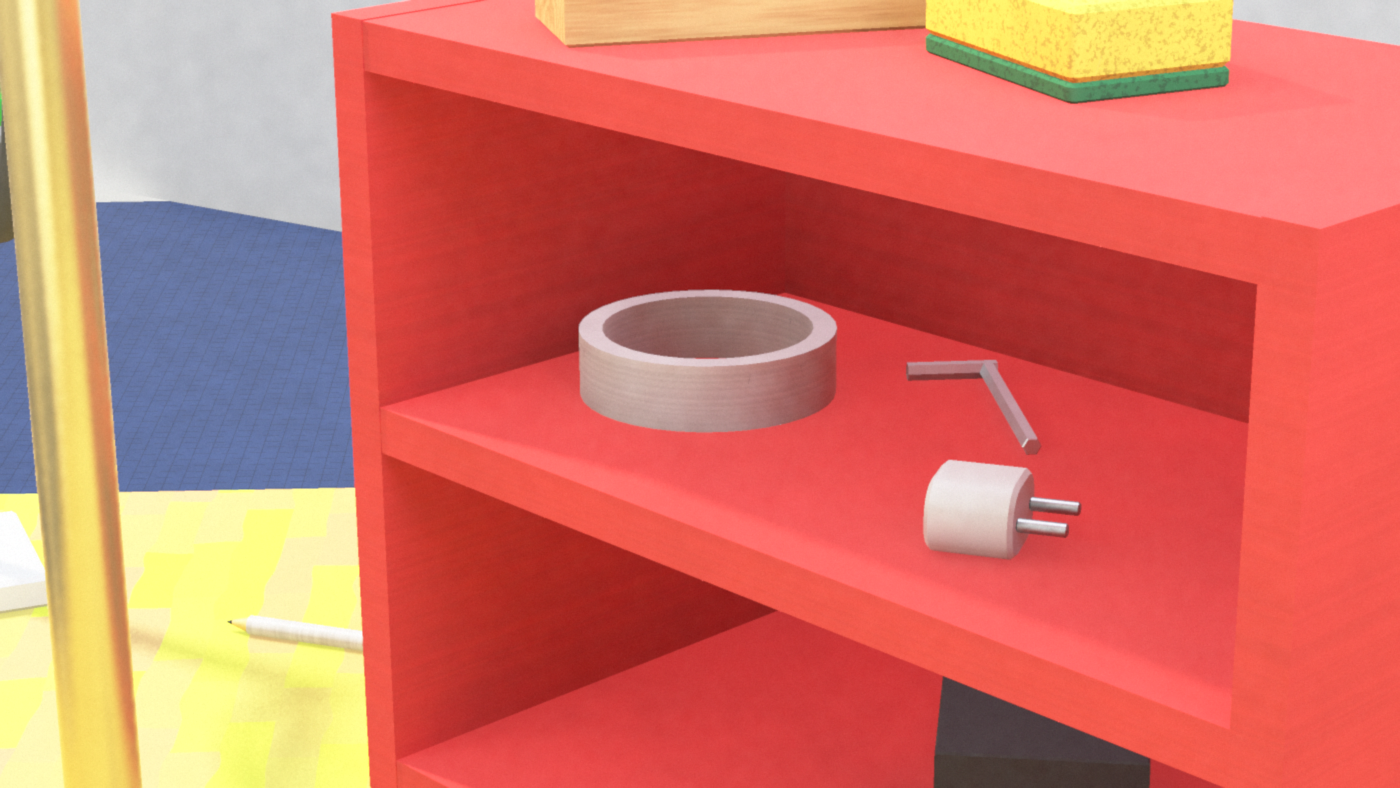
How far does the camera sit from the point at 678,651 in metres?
1.097

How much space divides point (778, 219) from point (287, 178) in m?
4.471

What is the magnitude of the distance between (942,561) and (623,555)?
0.870 feet

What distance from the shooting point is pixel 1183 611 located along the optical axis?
0.783m

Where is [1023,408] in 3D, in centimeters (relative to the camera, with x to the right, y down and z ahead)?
(11.5, 0.5, 95.5)

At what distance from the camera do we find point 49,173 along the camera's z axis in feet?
2.598

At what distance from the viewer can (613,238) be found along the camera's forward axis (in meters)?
1.021

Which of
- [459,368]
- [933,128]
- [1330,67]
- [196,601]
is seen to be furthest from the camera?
[196,601]

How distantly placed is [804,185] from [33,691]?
37.7 centimetres

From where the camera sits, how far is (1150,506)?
86.3cm

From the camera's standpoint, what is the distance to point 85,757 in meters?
0.852

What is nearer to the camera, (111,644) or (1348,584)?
(1348,584)

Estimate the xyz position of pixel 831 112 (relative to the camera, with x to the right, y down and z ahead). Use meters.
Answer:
(0.038, -0.081, 0.778)

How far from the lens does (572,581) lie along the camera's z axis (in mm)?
1047

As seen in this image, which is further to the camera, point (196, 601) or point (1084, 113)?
point (196, 601)

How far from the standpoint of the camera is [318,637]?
114.3cm

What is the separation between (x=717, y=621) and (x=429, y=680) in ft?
0.495
